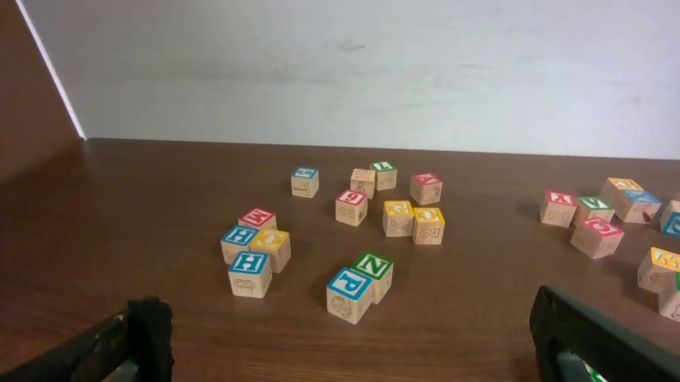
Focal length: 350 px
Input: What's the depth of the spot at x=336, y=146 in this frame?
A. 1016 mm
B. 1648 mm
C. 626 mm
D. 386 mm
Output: C.
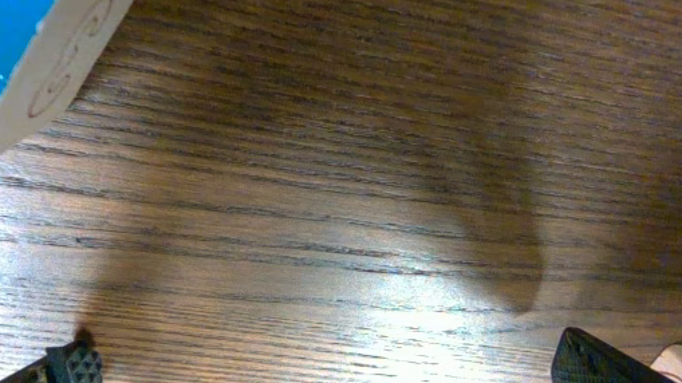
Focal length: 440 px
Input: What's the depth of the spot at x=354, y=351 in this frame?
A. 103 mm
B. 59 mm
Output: A.
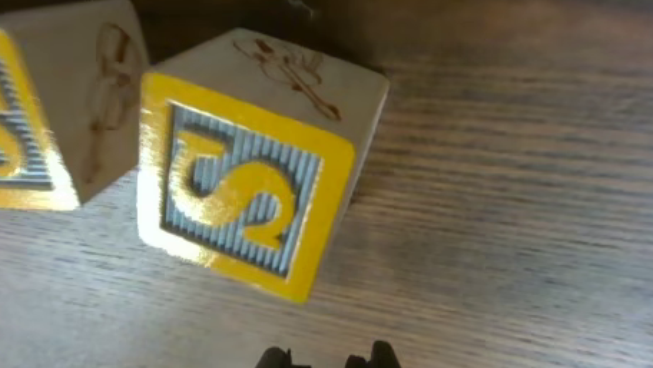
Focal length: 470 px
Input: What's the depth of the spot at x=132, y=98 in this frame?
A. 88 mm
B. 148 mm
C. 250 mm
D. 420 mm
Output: A.
